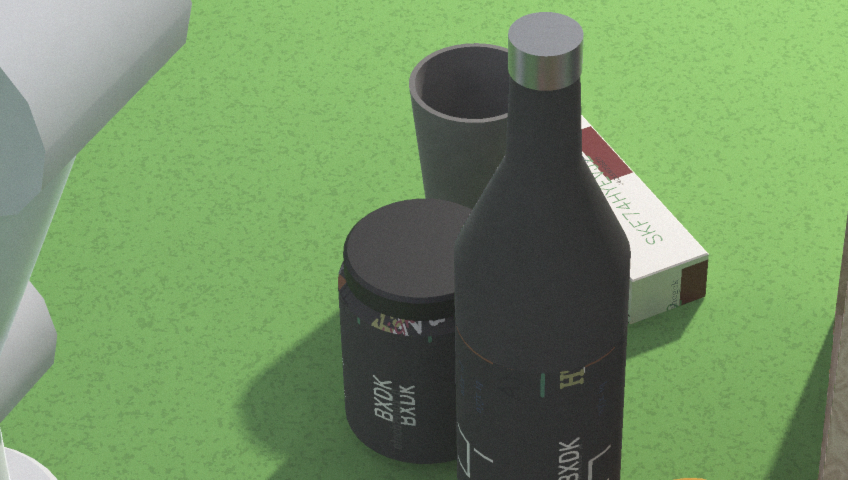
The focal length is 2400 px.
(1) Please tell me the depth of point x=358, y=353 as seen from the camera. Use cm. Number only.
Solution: 115.7
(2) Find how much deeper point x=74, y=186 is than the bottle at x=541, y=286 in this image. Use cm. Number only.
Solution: 36.4
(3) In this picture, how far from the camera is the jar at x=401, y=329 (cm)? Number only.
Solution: 113.1
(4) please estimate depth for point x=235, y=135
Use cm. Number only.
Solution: 139.6
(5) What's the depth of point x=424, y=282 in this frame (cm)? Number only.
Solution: 112.8
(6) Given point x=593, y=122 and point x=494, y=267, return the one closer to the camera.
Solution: point x=494, y=267
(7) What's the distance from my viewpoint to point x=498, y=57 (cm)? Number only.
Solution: 127.0
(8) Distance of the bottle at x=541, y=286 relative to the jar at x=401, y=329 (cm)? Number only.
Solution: 14.6
